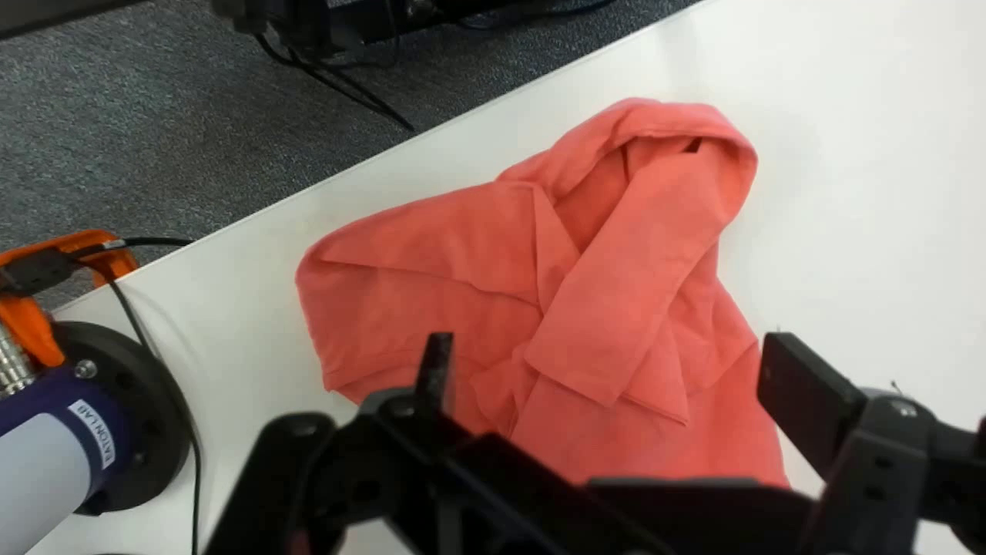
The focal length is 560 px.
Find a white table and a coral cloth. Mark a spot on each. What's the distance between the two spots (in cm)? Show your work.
White table: at (870, 169), depth ≈ 37.1 cm
Coral cloth: at (585, 324), depth ≈ 35.8 cm
Difference across the image ≈ 21.4 cm
Depth difference = 37.1 − 35.8 = 1.3 cm
Distance = √(difference across the image² + depth difference²) = √(21.4² + 1.3²) = 21.4 cm
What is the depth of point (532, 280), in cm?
38.4
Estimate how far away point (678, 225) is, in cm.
34.4
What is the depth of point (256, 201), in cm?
118.5
